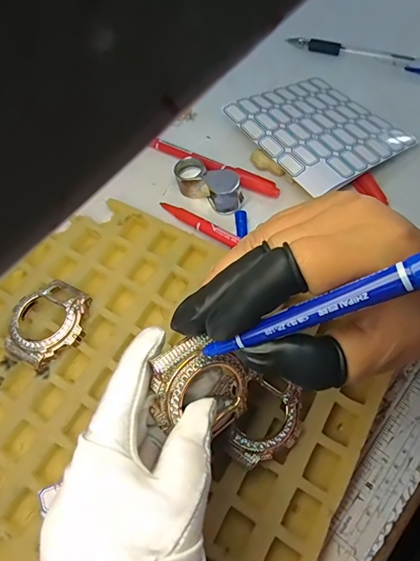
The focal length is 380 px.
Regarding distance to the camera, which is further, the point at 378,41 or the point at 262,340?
the point at 378,41

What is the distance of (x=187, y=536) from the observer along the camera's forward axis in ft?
0.44

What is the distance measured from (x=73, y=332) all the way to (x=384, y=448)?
0.20m

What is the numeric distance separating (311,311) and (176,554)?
94 millimetres

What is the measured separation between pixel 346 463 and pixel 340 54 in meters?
0.36

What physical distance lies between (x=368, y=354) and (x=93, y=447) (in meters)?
0.11

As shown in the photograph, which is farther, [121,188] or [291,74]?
[291,74]

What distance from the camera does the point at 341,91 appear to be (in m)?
0.34

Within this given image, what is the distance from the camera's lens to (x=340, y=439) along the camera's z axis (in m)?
0.22

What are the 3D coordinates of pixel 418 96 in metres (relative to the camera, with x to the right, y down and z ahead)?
(0.183, -0.162, 0.337)

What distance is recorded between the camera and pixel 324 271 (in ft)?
0.43

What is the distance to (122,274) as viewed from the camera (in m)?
0.27

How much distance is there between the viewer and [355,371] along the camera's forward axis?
0.14 m

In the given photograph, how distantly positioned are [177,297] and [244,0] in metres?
0.69

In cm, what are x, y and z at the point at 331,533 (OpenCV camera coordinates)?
(6.5, 13.6, 20.7)

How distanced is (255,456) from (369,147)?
0.784ft

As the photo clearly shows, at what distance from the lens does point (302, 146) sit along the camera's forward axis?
0.962 feet

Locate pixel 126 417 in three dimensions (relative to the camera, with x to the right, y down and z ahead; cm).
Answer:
(-3.3, 5.5, 15.5)

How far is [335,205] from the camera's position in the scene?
0.510ft

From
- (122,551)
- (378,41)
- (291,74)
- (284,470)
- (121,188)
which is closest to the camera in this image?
(122,551)

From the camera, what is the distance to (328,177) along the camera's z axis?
0.918ft

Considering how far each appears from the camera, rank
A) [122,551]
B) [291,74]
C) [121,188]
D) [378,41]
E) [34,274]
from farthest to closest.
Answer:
[378,41] → [291,74] → [121,188] → [34,274] → [122,551]

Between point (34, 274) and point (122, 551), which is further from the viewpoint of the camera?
point (34, 274)
